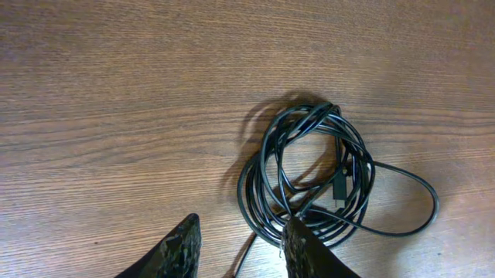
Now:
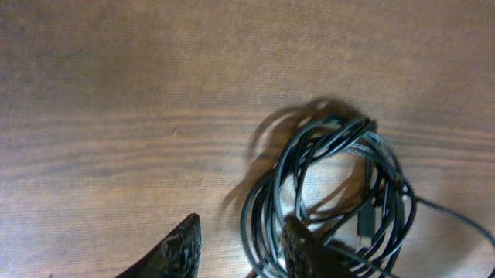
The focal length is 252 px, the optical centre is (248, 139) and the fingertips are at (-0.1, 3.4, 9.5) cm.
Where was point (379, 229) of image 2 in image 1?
[351, 193]
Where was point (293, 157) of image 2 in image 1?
[273, 140]
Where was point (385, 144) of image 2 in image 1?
[348, 124]
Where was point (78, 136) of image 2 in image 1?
[110, 133]
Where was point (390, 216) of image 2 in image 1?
[358, 181]
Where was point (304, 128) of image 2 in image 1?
[279, 116]
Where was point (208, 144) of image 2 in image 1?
[207, 133]
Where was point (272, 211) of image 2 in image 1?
[261, 185]
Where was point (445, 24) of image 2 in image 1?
[387, 26]
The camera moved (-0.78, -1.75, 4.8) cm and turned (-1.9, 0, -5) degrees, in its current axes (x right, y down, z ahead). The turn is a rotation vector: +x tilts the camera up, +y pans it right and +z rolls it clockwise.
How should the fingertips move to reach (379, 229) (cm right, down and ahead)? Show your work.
Match in image 1: (351, 193)
Lens distortion: small
Without the rotation = (351, 193) rotated by (1.9, 0, 5) degrees = (346, 193)
Parallax in y = 193 - 229 = -36 px
Pixels from centre = 193 - 139 = 54 px
Depth = (focal length × move down - pixels from centre × move ahead) / parallax = (252 × (-1.75) - 54 × 4.8) / (-36) = (-441 - 259.2) / (-36) = -700.2 / (-36) = 19.5 cm
Right of the camera = (x - centre x) × depth / focal length = (379 - 248) × 19.5 / 252 = 10.1 cm
Down from the camera = (y - centre y) × depth / focal length = (229 - 139) × 19.5 / 252 = 7.0 cm
From the fingertips = (right, down, depth) - fingertips = (10.1, 7.0, 19.5) - (-0.1, 3.4, 9.5) = (10.2, 3.6, 10.0) cm
Between the fingers? no
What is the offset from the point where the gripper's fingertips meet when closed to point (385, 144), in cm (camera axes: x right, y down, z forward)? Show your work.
Match in image 1: (348, 124)
Lens distortion: small
Without the rotation = (348, 124) rotated by (1.9, 0, 5) degrees = (349, 124)
Parallax in x = 349 - 385 = -36 px
Pixels from centre = 349 - 248 = 101 px
Depth = (focal length × move right - pixels from centre × move ahead) / parallax = (252 × (-0.78) - 101 × 4.8) / (-36) = (-196.56 - 484.8) / (-36) = -681.36 / (-36) = 18.9 cm
Right of the camera = (x - centre x) × depth / focal length = (385 - 248) × 18.9 / 252 = 10.3 cm
Down from the camera = (y - centre y) × depth / focal length = (144 - 139) × 18.9 / 252 = 0.4 cm
From the fingertips = (right, down, depth) - fingertips = (10.3, 0.4, 18.9) - (-0.1, 3.4, 9.5) = (10.4, -3.0, 9.4) cm
Between the fingers? no
